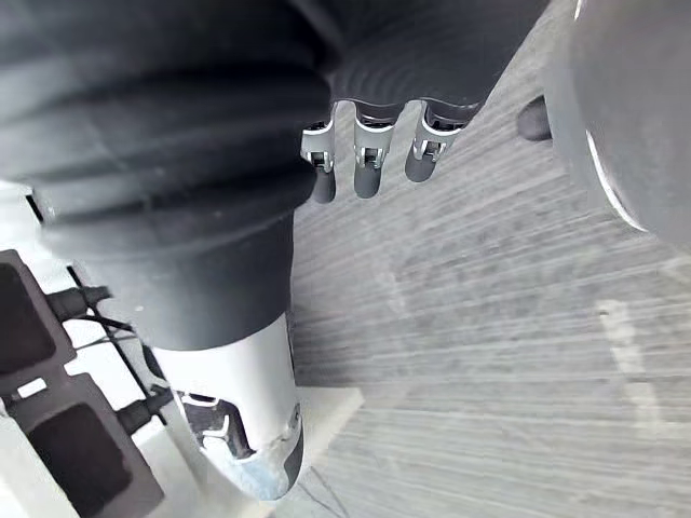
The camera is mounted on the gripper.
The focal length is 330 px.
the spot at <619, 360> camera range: 58 centimeters.
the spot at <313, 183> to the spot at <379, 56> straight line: 3 centimeters.
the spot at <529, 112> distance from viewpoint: 51 centimeters.
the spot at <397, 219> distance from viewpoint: 77 centimeters.
